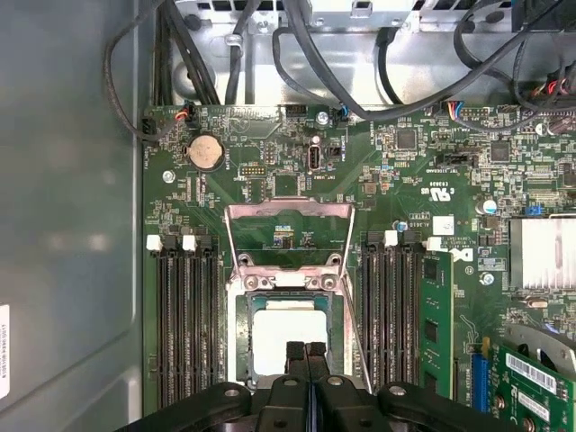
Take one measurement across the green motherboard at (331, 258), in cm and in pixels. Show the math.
Actual size ≈ 22.6 cm
Endpoints: (144, 260), (513, 257)
Size in pixels = sqrt((513 - 144)^2 + (260 - 257)^2) = 369 px
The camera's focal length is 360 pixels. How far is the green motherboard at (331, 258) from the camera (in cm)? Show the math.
Depth = focal length * actual size / size in pixels = 360 * 22.6 / 369 = 22.0 cm
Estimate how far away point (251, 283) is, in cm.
21.1
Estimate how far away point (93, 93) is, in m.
0.168
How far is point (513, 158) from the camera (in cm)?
21.8
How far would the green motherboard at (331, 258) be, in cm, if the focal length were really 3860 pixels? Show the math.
Depth = focal length * actual size / size in pixels = 3860 * 22.6 / 369 = 236.4 cm
